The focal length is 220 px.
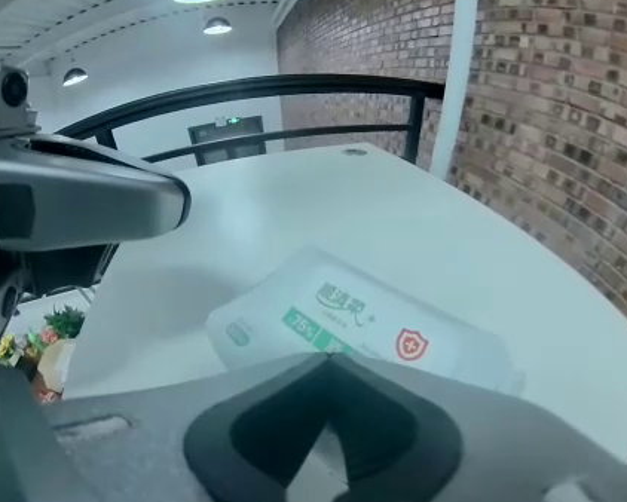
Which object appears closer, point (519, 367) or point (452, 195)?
point (519, 367)

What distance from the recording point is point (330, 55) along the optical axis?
1.978m

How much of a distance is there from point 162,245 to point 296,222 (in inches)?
7.49

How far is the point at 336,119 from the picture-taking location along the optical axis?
90.31 inches

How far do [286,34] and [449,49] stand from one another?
13.874 ft

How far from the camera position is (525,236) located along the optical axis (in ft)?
0.849

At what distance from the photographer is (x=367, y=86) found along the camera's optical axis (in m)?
0.825

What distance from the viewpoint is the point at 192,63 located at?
3.735 meters

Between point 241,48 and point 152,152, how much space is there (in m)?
3.191

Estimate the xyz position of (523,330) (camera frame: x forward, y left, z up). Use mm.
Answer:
(155, -195, -77)

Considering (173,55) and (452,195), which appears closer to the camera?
(452,195)

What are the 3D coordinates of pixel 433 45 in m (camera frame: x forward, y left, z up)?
(0.854, -0.636, 1.123)

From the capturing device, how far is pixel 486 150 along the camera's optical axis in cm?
81.7

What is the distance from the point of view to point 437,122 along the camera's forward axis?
40.98 inches

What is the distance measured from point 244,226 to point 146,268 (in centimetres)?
13.9

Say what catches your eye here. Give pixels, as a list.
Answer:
- pack (363, 323)

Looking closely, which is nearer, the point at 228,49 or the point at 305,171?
the point at 305,171

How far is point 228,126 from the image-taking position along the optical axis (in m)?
4.961
